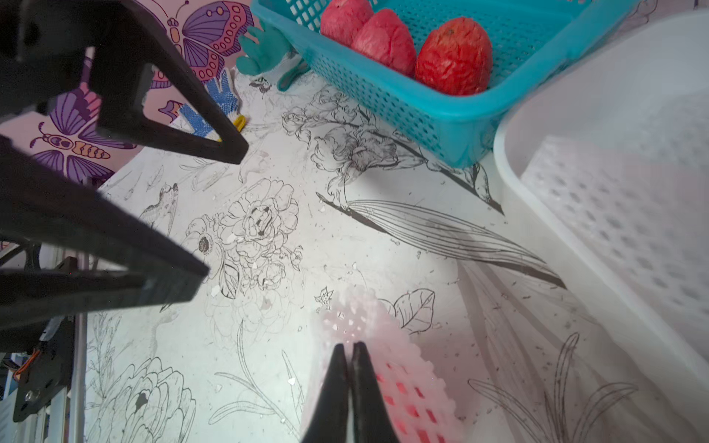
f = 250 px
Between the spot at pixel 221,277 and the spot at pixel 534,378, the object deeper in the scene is the spot at pixel 221,277.
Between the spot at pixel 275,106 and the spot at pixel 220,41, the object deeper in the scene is the spot at pixel 220,41.
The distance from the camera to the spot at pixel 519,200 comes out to 0.142 metres.
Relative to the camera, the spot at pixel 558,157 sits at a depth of 0.130 metres.
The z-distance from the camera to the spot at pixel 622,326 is 0.129 metres.
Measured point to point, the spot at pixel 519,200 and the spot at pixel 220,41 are 0.624 metres apart.
